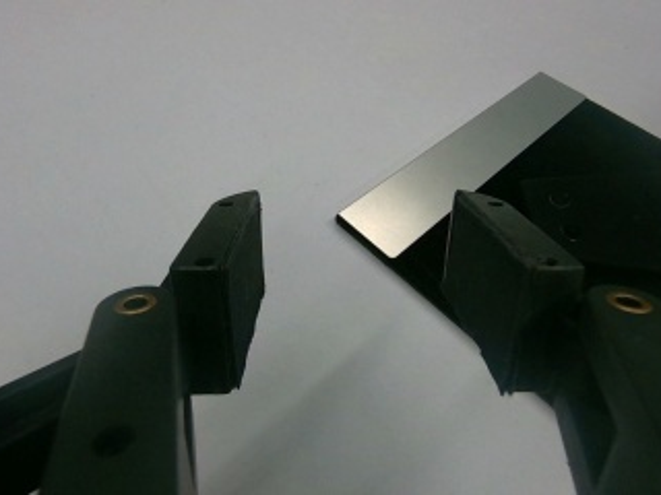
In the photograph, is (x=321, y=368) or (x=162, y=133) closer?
(x=321, y=368)

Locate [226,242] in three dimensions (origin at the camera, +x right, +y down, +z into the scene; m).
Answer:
(-0.020, -0.001, 0.087)

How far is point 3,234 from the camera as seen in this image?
6.34 inches

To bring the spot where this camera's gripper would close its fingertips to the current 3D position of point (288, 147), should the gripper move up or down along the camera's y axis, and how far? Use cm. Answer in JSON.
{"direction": "up", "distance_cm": 4.0}

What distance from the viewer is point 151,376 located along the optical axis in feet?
0.198

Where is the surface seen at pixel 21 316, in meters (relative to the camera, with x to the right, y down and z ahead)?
(-0.100, 0.022, 0.144)

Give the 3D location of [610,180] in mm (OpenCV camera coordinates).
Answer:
(109, -26, 174)

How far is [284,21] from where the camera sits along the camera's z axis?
26.2cm

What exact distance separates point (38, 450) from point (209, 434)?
0.230 ft

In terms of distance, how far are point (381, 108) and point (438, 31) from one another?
0.289 ft

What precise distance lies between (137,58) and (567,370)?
23.8 centimetres

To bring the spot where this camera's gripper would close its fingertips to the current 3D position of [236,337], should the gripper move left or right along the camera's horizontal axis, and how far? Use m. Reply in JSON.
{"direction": "left", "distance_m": 0.022}

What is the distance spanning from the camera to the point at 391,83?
9.28 inches

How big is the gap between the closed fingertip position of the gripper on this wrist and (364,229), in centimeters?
6.7

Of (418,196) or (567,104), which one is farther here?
(567,104)

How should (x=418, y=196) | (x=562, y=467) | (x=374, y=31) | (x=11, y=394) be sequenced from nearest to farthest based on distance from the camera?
(x=11, y=394)
(x=562, y=467)
(x=418, y=196)
(x=374, y=31)

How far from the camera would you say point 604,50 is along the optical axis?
27.7 cm

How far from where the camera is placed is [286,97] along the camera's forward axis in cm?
22.1

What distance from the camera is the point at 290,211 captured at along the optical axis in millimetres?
180

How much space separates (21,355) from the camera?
13.7 cm

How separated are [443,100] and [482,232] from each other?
0.160 meters

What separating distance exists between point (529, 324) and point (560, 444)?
0.273ft

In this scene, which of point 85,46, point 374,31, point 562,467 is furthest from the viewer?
point 374,31

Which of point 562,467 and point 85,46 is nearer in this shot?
point 562,467

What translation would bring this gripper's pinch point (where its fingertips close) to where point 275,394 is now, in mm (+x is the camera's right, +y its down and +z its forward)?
(-21, 50, 30)

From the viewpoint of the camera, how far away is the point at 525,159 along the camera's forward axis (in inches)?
8.13

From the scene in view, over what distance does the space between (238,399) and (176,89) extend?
0.155 m
